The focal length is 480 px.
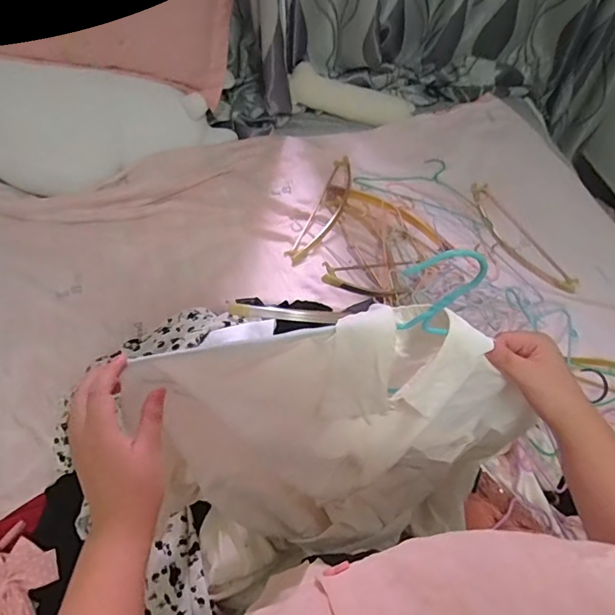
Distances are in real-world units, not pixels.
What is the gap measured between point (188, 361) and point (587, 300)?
0.992 metres

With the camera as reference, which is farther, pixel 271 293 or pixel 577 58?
pixel 577 58

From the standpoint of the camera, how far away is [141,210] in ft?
3.800

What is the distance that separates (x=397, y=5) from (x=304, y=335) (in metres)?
1.170

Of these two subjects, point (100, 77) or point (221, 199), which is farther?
point (221, 199)

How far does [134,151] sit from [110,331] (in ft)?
1.435

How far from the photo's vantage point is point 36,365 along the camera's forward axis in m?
0.969

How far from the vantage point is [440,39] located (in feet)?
4.402

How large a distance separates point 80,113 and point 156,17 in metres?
0.275

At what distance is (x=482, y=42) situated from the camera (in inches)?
55.60

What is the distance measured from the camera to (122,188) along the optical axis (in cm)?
117.4

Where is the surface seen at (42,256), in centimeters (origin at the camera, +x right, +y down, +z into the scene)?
(-59.0, -11.3, 107.5)

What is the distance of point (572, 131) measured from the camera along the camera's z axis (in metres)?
1.670

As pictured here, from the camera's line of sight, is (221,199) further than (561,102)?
No

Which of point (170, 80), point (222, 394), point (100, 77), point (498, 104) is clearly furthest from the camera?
point (498, 104)

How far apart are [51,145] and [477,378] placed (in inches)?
41.40

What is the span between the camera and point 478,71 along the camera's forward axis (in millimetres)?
1446

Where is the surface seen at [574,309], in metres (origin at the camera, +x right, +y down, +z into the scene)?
(0.588, 0.003, 1.064)

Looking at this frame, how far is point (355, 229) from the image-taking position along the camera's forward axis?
3.888ft

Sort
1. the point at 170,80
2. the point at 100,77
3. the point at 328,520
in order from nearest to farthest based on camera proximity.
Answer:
the point at 328,520
the point at 100,77
the point at 170,80

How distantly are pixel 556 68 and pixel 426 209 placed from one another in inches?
28.26

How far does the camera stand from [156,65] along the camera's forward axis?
3.734 feet

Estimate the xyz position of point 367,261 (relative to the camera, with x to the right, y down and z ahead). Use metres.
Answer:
(0.141, -0.108, 1.142)
